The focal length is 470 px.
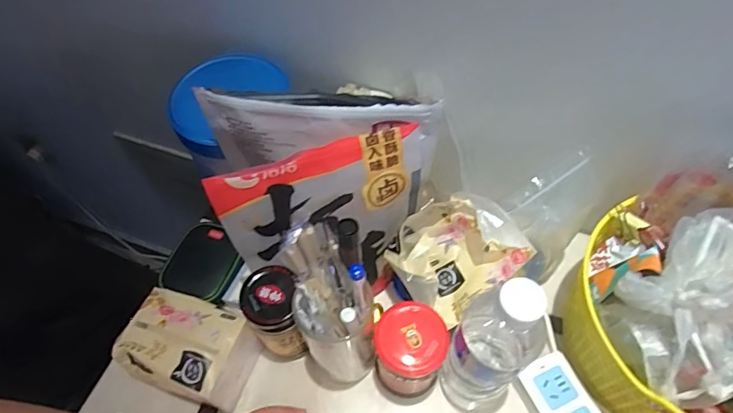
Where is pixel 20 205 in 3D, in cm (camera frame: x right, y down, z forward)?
(-90.7, -0.3, 123.1)

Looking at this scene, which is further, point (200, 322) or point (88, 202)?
point (88, 202)

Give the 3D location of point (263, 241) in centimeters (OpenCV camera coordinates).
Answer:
(-9.8, 3.4, 44.9)

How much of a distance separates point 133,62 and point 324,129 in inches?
16.95

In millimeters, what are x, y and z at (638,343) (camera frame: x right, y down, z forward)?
(222, 112, 383)

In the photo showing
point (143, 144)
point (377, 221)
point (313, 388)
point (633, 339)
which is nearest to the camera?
point (633, 339)

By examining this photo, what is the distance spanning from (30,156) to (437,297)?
1073 millimetres

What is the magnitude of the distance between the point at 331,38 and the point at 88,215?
1049 mm

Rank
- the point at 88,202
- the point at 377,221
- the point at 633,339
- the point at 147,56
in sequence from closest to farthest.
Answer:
the point at 633,339 < the point at 377,221 < the point at 147,56 < the point at 88,202

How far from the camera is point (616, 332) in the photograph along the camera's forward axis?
402mm

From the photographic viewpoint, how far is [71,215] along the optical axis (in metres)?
1.321

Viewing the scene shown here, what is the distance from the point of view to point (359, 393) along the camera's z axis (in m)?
0.511

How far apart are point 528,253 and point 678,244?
0.393 ft

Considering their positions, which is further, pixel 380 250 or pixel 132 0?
pixel 132 0

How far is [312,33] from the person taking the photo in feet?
2.016

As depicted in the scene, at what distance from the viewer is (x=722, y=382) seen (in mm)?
353

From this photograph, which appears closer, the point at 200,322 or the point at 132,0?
the point at 200,322

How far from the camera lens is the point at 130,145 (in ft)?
2.954

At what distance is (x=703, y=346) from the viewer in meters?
0.358

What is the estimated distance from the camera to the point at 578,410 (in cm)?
46.4

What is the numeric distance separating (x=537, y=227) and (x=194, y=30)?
480 millimetres

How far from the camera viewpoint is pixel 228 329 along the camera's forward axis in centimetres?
48.0

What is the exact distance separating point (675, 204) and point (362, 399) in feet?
1.265
